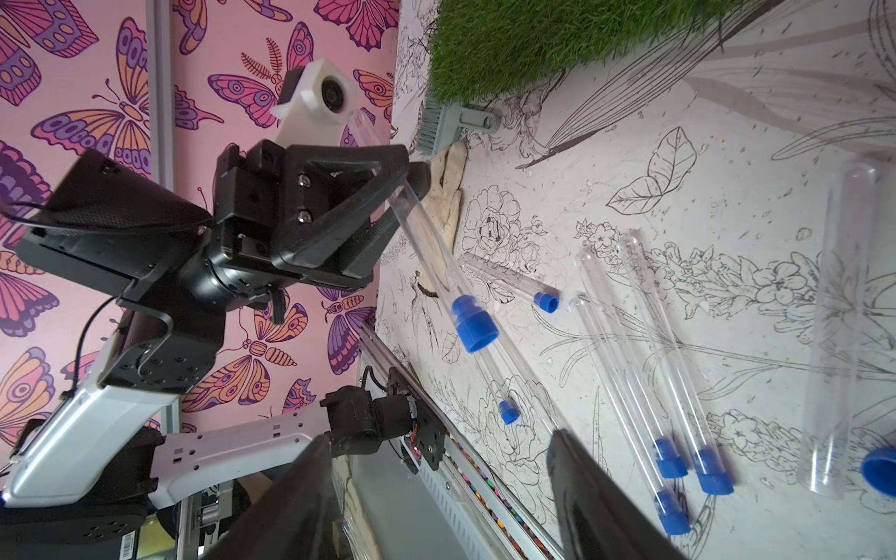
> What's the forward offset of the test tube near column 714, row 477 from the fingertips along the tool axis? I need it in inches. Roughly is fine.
2 inches
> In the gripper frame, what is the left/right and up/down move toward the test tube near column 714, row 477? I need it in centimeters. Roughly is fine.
right: 17 centimeters, down: 10 centimeters
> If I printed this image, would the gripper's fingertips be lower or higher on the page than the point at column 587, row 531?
higher
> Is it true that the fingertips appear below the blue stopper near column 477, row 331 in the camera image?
yes
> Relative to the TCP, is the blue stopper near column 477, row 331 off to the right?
yes
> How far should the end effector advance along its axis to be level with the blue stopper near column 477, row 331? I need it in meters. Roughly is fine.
0.04 meters
